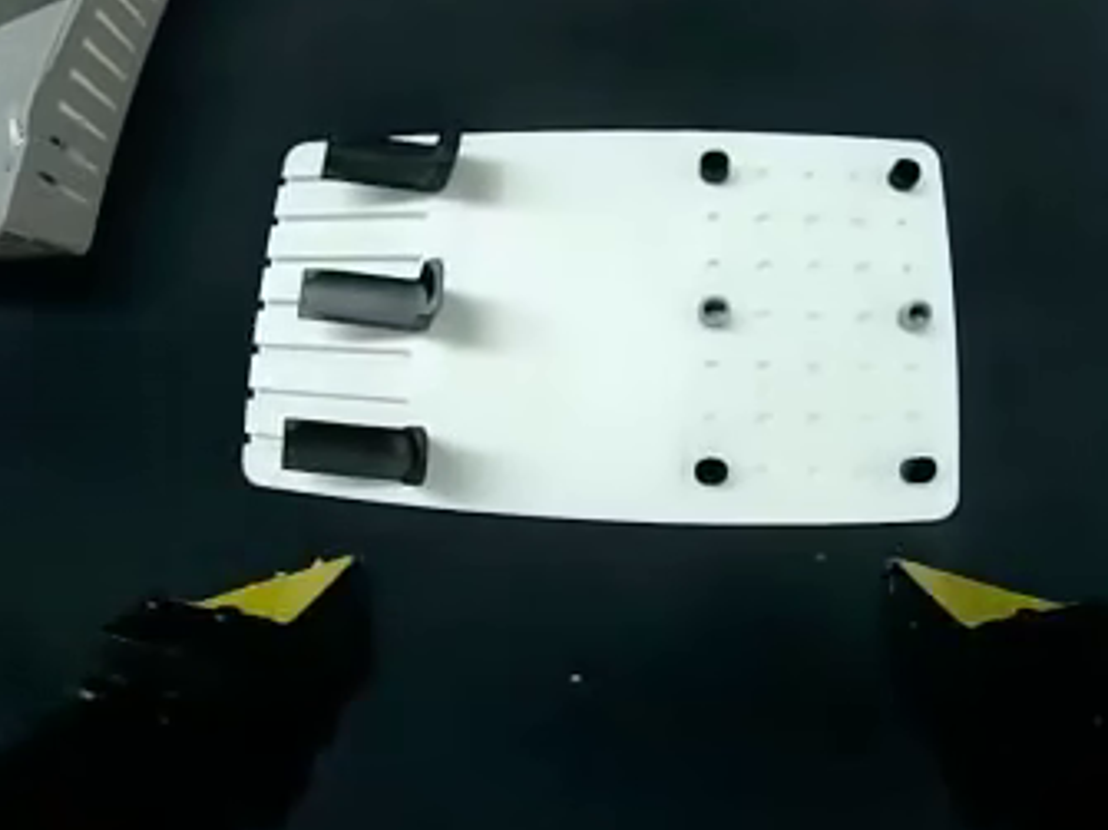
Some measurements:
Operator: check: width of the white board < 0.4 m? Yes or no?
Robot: yes
